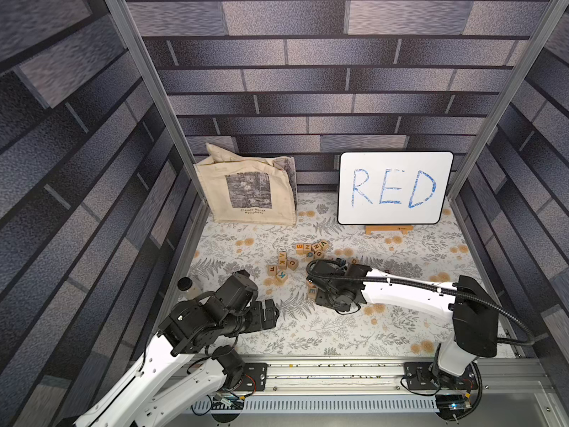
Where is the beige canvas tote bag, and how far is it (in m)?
(235, 187), 1.008 m
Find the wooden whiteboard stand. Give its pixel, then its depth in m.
(368, 229), 1.068 m
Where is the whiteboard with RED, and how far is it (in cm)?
(398, 187), 98.4 cm
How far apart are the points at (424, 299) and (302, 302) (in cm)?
50.8
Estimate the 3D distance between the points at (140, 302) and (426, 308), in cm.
84.3
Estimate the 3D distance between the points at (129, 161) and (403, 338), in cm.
100.6
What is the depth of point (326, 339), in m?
0.824
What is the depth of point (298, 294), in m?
0.920
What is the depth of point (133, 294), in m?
0.793
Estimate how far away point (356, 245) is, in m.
1.049
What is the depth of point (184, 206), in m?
1.098
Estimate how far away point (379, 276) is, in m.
0.560
